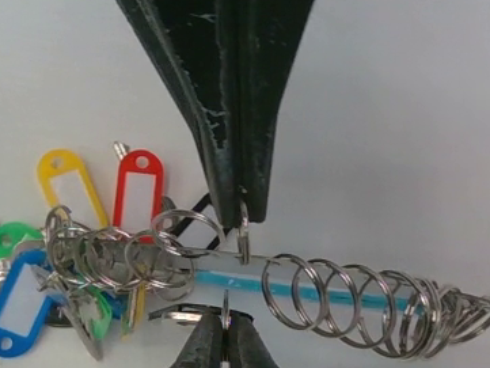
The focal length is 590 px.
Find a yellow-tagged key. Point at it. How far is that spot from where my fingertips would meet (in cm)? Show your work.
Where the fingertips would meet: pixel (224, 330), depth ≈ 14.9 cm
Yellow-tagged key: pixel (60, 170), depth ≈ 27.8 cm
Forward = object depth − fingertip depth = 27.8 − 14.9 = 12.9 cm
Right of the fingertips ≈ -8.0 cm
Down from the fingertips ≈ -6.1 cm
Total distance = √(forward² + right² + down²) = √(12.9² + (-8.0)² + (-6.1)²) = 16.4 cm
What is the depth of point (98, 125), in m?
0.29
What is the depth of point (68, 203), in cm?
27.7
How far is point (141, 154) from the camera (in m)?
0.29
